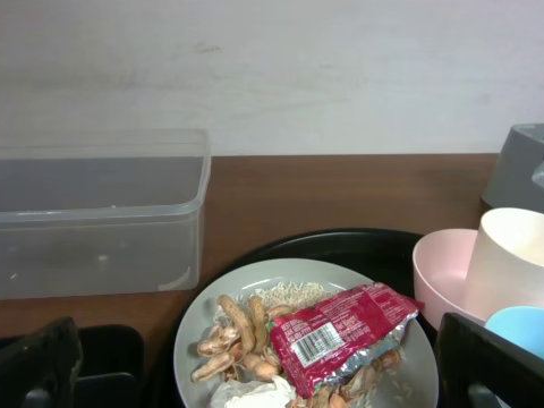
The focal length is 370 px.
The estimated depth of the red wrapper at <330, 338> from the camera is 24.9 centimeters.
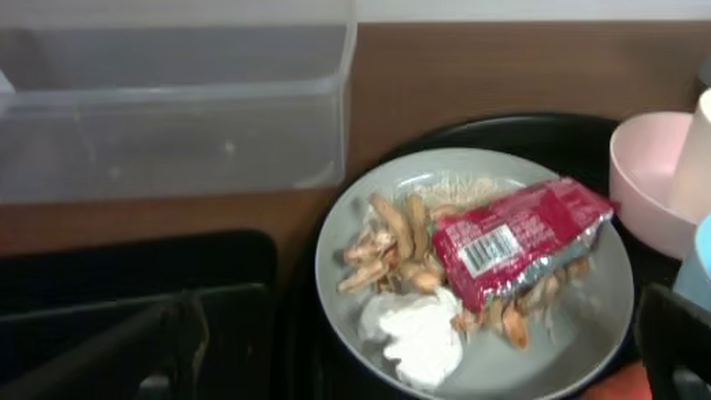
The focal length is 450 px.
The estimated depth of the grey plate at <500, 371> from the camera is 22.5 centimeters.
